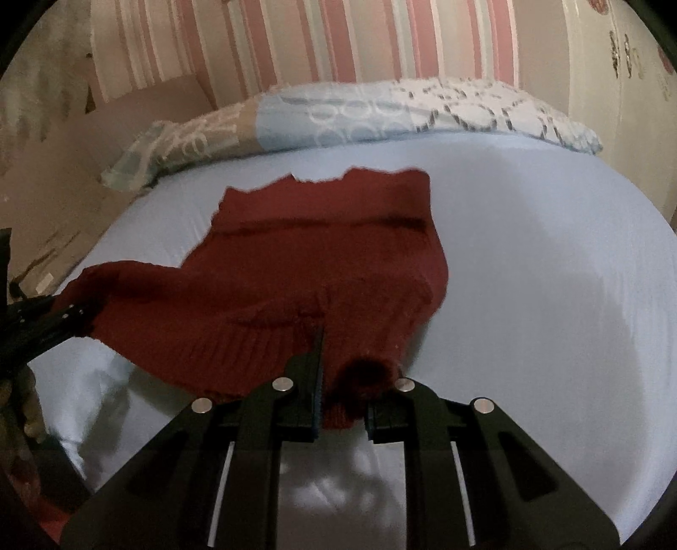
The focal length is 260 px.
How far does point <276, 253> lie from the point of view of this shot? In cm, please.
It's roughly 36.6 cm from the lens.
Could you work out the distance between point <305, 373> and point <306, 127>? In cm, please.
I'd say 78.4 cm.
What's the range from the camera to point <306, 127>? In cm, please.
It's 71.0 cm away.
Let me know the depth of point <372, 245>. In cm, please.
34.6 cm, roughly.
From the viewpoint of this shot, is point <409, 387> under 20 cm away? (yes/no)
Yes
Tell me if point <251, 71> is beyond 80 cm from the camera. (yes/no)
Yes
